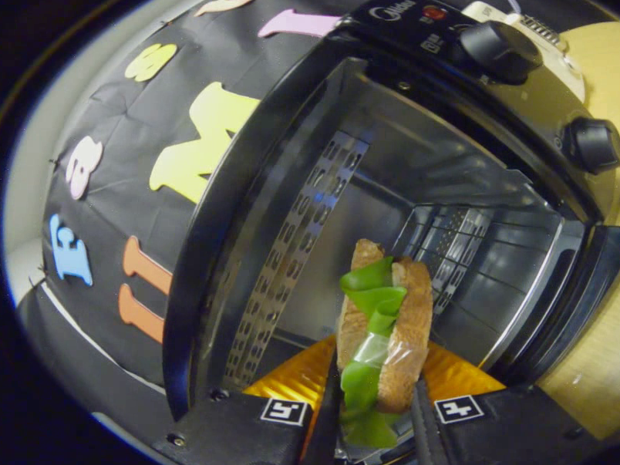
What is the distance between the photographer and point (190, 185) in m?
0.57

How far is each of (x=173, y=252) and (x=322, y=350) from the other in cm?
59.9

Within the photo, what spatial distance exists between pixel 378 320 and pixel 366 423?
5.8 centimetres

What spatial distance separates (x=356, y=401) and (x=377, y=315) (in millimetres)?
45

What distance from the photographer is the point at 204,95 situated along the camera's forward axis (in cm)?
54.6

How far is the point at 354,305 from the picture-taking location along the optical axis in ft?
0.35

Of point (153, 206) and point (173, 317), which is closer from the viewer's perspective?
point (173, 317)

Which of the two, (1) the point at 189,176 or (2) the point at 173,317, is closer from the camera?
(2) the point at 173,317

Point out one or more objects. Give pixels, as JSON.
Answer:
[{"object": "lowered door", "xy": [591, 279]}]

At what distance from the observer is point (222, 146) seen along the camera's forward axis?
1.828 ft

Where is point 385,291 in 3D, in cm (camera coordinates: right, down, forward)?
(3.1, 2.8, 9.8)

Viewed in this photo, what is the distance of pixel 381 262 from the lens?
109 millimetres

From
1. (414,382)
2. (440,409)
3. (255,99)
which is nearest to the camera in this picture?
(440,409)

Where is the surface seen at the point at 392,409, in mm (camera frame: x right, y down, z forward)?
(29, 86, 75)

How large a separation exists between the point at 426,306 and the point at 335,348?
0.05 metres

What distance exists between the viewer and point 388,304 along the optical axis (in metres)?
0.10

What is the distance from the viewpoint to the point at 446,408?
5.1 centimetres

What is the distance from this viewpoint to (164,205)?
575 millimetres
